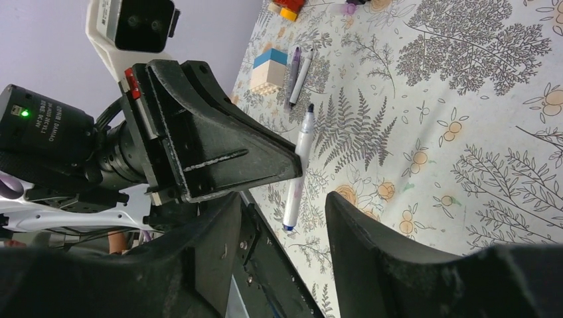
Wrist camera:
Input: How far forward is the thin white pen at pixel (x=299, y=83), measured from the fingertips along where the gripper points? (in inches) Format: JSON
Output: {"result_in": 10.9}
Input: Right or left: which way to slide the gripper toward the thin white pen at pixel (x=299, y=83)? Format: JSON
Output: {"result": "right"}
